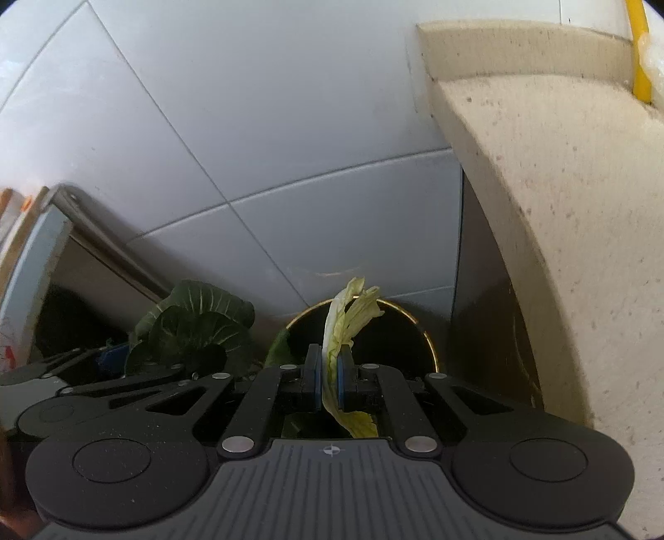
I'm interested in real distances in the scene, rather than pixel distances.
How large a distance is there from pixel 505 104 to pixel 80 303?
643 millimetres

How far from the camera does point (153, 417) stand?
0.060 metres

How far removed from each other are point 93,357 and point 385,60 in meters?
0.283

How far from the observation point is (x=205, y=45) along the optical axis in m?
0.155

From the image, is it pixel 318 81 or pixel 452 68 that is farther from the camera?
pixel 318 81

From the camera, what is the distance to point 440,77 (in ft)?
0.552

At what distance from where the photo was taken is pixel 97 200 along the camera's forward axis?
0.263m

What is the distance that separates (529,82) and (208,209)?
0.306 metres

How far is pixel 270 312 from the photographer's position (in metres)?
0.486

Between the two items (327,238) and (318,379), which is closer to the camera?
(318,379)

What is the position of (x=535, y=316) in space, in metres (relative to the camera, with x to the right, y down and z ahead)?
(0.082, 0.014, 0.104)

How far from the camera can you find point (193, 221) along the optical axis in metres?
0.307

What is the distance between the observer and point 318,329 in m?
0.442

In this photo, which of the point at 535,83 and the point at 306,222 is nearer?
the point at 535,83

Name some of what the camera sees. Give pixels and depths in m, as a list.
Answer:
- pale napa cabbage leaf (345, 328): 0.153 m

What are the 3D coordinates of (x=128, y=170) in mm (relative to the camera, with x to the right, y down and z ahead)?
(-195, -107, 238)

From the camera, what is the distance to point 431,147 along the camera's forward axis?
238 millimetres

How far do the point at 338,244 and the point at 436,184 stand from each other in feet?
0.425
